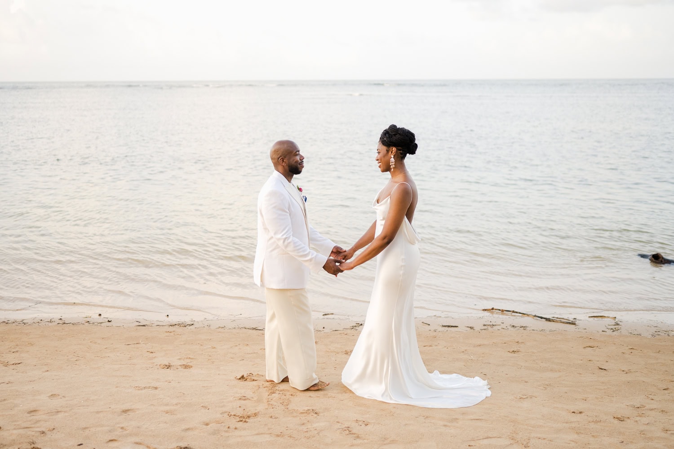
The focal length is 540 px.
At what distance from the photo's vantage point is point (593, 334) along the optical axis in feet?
22.5

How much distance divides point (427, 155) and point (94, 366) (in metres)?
23.3

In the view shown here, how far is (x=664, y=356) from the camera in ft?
19.6

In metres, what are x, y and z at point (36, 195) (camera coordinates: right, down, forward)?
(-8.99, -0.88, 16.06)

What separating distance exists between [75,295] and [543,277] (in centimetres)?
790

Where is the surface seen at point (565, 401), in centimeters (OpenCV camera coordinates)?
(196, 152, 460)

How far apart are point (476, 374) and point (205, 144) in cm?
2735

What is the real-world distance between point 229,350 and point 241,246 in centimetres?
524

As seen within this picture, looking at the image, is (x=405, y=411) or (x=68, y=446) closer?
(x=68, y=446)

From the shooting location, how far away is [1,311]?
7.64 metres

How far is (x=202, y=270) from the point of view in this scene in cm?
968

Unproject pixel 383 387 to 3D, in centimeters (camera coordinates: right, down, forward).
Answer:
(40, 139, 458)

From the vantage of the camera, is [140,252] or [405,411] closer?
[405,411]

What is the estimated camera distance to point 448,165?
78.2 feet

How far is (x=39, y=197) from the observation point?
15.7m

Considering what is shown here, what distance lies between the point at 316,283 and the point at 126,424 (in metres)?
5.35

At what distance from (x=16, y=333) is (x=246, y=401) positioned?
3.75 meters

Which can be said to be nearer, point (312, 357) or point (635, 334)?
point (312, 357)

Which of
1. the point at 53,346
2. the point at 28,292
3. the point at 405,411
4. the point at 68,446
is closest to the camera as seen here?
the point at 68,446

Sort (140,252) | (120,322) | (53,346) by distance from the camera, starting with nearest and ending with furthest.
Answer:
1. (53,346)
2. (120,322)
3. (140,252)

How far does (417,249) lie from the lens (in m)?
4.66

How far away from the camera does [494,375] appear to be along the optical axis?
5355 millimetres

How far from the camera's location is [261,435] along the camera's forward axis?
3779 mm
